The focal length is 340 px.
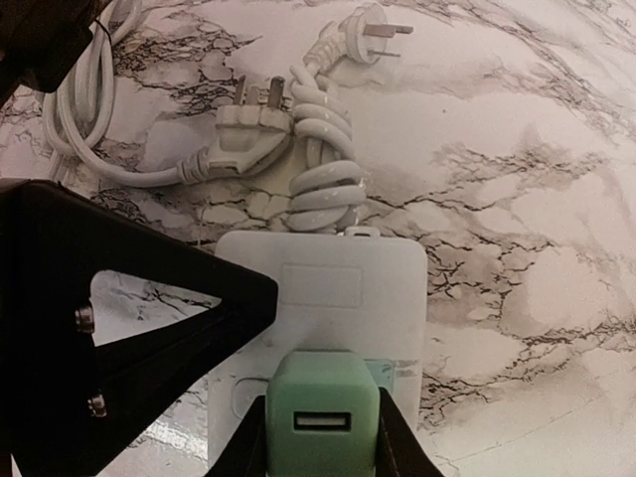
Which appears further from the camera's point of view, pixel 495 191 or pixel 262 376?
pixel 495 191

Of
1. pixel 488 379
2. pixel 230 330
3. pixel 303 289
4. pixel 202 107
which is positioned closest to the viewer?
pixel 230 330

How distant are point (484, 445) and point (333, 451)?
0.116 m

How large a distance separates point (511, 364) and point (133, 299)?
0.606ft

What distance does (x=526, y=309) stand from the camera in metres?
0.143

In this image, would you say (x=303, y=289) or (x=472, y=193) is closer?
(x=303, y=289)

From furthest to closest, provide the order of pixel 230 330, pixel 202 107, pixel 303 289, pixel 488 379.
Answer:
pixel 202 107 → pixel 488 379 → pixel 303 289 → pixel 230 330

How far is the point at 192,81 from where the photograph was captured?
169 mm

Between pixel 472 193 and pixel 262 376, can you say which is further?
pixel 472 193

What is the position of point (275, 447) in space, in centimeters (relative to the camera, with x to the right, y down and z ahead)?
(-0.8, 4.8, 6.7)

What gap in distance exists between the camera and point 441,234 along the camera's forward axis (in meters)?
0.151

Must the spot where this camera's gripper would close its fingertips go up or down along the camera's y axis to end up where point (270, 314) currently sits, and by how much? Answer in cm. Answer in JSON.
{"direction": "up", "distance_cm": 2.6}

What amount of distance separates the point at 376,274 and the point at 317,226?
28 mm

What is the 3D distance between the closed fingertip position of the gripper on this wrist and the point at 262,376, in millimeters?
25

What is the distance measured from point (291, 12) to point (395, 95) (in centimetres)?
8.4

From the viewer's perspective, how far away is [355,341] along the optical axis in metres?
0.113

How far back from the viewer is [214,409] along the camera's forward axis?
0.360 feet

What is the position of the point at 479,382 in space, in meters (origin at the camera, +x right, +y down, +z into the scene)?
(0.080, 0.069, 0.138)

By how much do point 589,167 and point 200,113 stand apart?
0.227m

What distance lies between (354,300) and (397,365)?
0.028m

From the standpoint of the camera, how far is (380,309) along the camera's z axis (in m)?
0.115

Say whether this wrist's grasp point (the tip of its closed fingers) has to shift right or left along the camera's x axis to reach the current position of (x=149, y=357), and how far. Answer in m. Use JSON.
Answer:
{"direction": "left", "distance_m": 0.044}

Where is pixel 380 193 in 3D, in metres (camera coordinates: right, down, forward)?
(0.032, -0.019, 0.155)

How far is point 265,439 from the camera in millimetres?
73

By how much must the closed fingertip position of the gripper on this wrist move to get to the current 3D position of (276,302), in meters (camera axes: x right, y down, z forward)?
(-0.012, -0.030, 0.016)

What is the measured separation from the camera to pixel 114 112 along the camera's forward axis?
0.167m

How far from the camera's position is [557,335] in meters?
0.140
